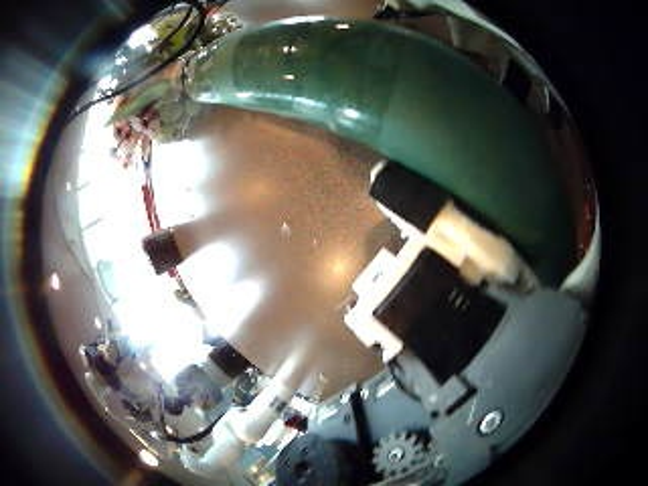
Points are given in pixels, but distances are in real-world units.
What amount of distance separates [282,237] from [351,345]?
102 mm

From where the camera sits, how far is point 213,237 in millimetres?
157

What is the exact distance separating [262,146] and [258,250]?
0.077 meters

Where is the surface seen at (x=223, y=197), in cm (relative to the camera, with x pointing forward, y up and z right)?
(11.9, 3.7, -8.4)

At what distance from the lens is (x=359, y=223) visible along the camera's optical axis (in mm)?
71

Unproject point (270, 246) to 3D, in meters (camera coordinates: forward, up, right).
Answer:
(0.109, -0.005, -0.036)

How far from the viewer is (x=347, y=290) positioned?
0.295 feet

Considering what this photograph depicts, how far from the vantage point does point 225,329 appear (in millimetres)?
345

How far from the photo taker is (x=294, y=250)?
0.099m

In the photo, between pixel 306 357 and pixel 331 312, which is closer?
pixel 331 312

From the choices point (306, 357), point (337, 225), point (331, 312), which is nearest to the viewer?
point (337, 225)

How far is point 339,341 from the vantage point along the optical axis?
11.5 centimetres

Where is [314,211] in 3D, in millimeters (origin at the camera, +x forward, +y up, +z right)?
(81, 15, -2)

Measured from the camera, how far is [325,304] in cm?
10.4

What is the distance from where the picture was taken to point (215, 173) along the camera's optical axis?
114 millimetres

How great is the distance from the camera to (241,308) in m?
0.196

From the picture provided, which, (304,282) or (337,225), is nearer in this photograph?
(337,225)

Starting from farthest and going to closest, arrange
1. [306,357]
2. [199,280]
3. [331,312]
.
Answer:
1. [199,280]
2. [306,357]
3. [331,312]

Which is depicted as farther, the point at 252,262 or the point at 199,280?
the point at 199,280

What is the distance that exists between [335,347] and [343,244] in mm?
105

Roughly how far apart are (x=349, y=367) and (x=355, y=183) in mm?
169

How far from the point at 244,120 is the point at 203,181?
0.292ft

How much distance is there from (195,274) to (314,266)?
0.346 m
